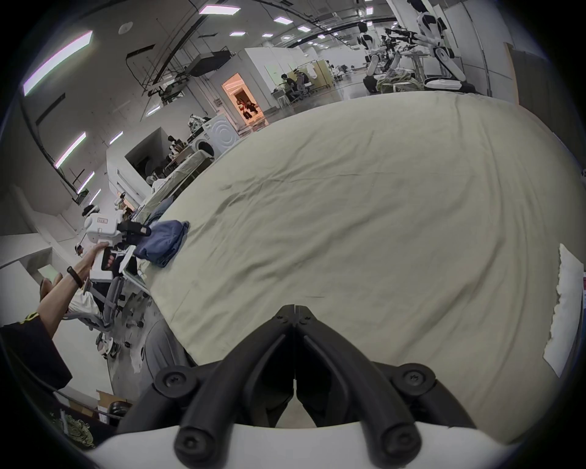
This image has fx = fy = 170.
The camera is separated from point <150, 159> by 502.0 cm.
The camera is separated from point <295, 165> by 38.5 cm.
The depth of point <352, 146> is 33.4 cm.
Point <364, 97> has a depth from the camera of 66.5 cm.
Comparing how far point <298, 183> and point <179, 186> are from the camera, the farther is point <179, 186>.
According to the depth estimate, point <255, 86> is 528.8 cm from the camera.
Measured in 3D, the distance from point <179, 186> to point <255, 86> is 662.1 cm.
